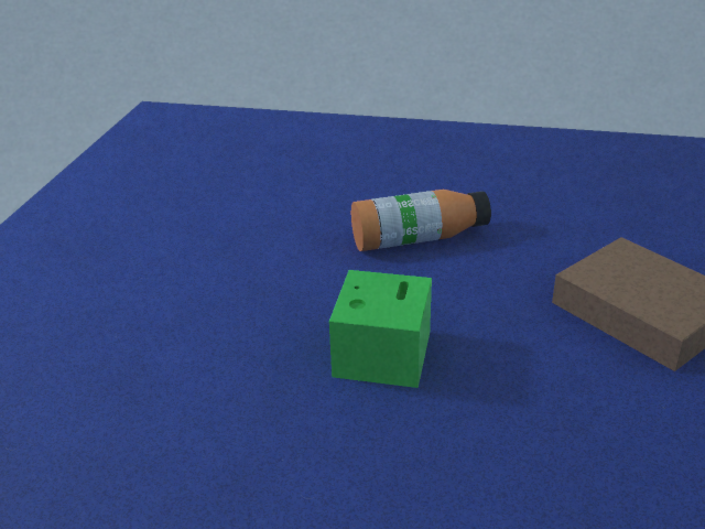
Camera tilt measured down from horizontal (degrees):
33
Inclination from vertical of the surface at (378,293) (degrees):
90
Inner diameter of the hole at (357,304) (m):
0.011
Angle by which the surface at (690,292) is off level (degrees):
0
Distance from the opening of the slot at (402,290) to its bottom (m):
0.010
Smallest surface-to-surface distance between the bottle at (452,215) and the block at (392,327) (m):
0.087
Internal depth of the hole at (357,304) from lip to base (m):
0.003
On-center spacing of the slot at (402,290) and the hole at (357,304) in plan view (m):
0.035
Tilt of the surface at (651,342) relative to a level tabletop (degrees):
90
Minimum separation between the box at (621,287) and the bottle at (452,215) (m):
0.099
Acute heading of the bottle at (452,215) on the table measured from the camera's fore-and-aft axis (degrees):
77
